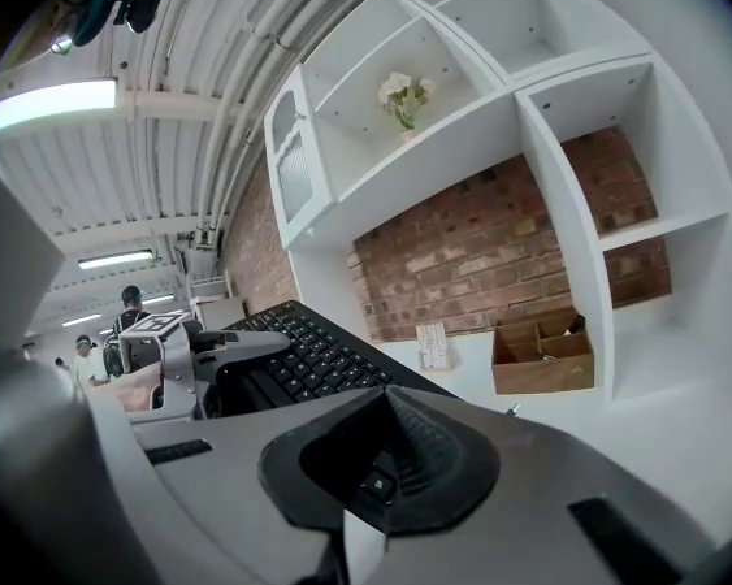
i need the depth for pixel 420,124
Roughly is fine.
about 0.4 metres
i need the depth for pixel 216,286
Roughly is fine.
about 2.8 metres
i need the depth for pixel 260,144
Roughly is fine.
about 1.5 metres
i need the depth for pixel 246,224
Roughly is fine.
about 2.0 metres
i need the depth for pixel 438,224
Roughly is fine.
about 0.6 metres
